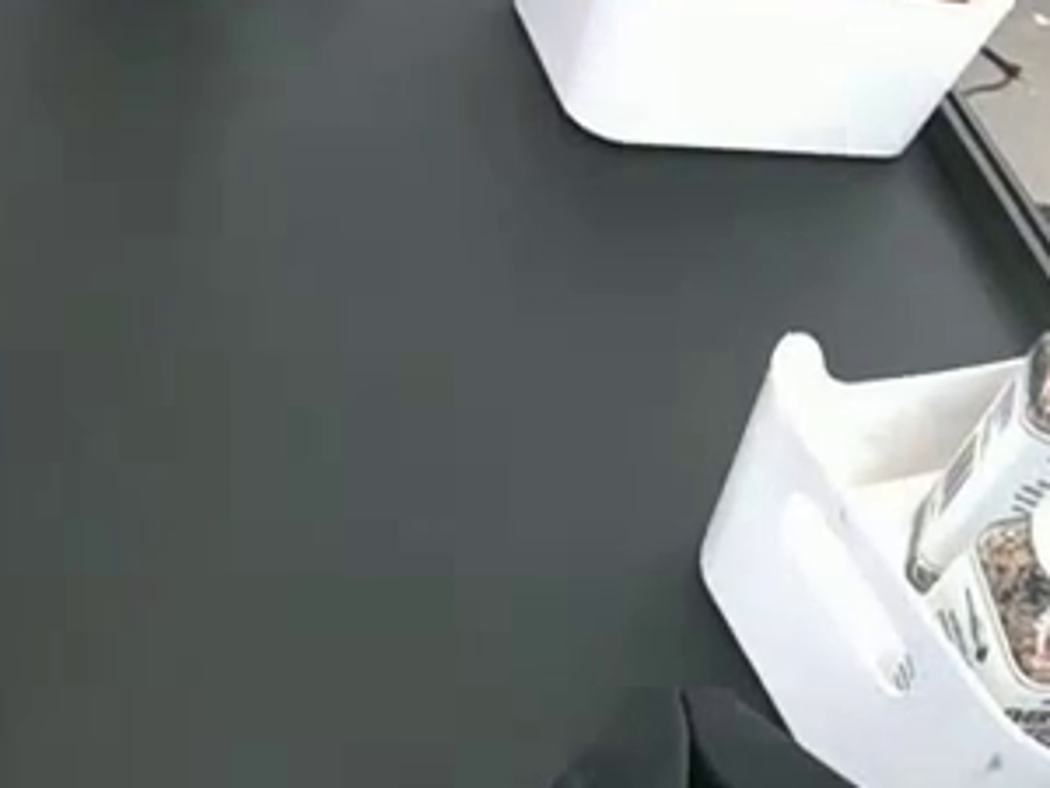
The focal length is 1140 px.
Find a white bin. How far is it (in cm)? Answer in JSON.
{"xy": [694, 57], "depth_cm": 46.0}
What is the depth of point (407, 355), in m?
0.379
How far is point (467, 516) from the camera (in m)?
0.345
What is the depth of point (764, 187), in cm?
50.2
